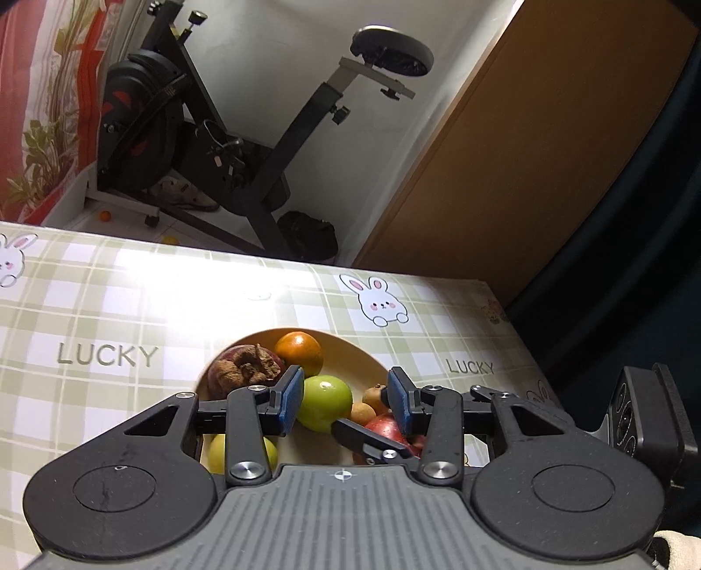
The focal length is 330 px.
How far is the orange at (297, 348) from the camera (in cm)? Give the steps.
True size: about 4.1 cm
Edge pixels: (281, 337), (322, 366)
Apparent size = sqrt((322 - 281)^2 + (366 - 337)^2) = 50 px
Distance = focal length * true size / apparent size = 330 * 4.1 / 50 = 27.1 cm
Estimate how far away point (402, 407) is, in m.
0.11
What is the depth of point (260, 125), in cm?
104.8
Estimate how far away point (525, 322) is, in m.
0.59
